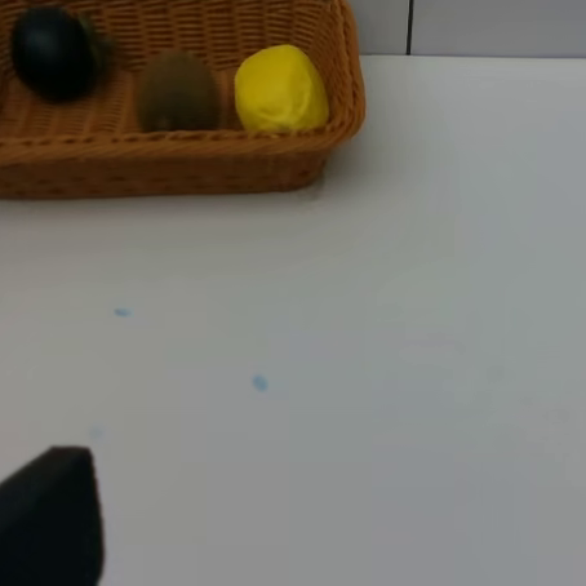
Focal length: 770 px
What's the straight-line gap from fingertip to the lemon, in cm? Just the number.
38

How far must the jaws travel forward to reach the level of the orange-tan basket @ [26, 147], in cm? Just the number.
32

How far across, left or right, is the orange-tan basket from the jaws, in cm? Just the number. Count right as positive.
-19

